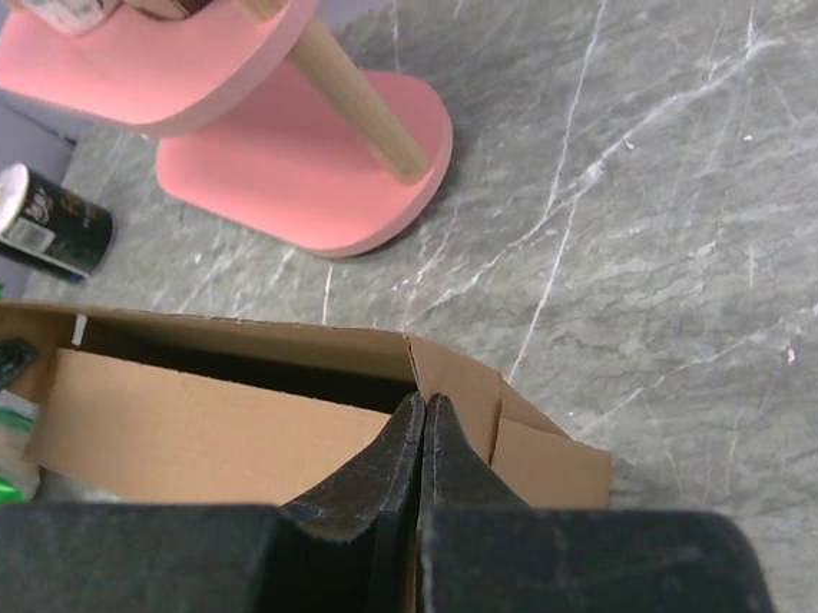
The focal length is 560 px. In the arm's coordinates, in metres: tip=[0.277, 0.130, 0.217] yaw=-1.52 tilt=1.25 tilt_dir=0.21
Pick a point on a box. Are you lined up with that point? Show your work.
Box: pixel (176, 408)
Spot straight below the gripper: (520, 449)
Gap right in the image ≈ -0.134 m
Gap up in the image ≈ 0.018 m
Image right, in the arm's axes = (cos(yaw), sin(yaw)) = (cos(-1.52), sin(-1.52)) = (0.051, -0.999)
Image up, in the arm's axes = (-sin(yaw), cos(yaw)) = (0.999, 0.051)
Move = gap right · image right + gap up · image up = -0.134 · (0.051, -0.999) + 0.018 · (0.999, 0.051) = (0.011, 0.135) m
Goal = tip + move = (0.277, 0.130) + (0.011, 0.135) = (0.288, 0.265) m
Length of the move = √(0.011² + 0.135²) = 0.135 m
Lined up (within 0.02 m)? 0.135 ≥ 0.02, so no
